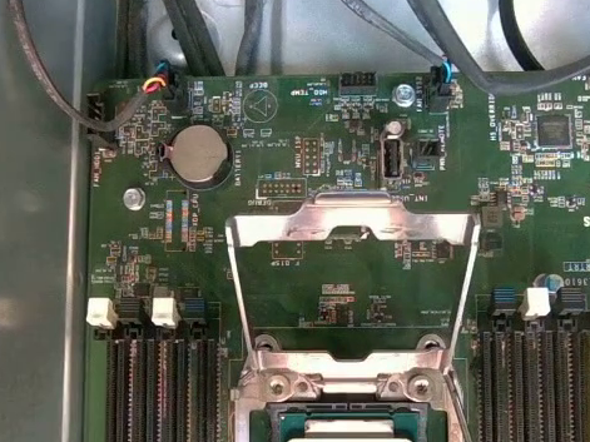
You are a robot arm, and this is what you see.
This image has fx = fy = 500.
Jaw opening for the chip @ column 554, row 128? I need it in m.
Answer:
0.012 meters
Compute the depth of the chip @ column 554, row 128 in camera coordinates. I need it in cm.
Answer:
17.1 centimeters
